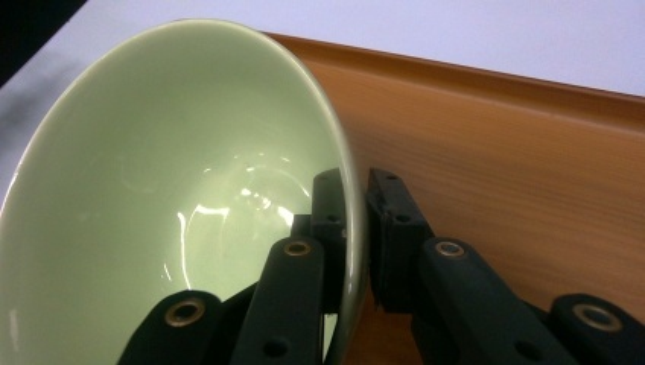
The distance of the spot at pixel (174, 224) from the green bowl near (166, 198) is about 0.015 metres.
In camera coordinates, the tray near (502, 160) has a depth of 0.144 metres.
The distance from the camera to the green bowl near (166, 198) is 0.178 metres.
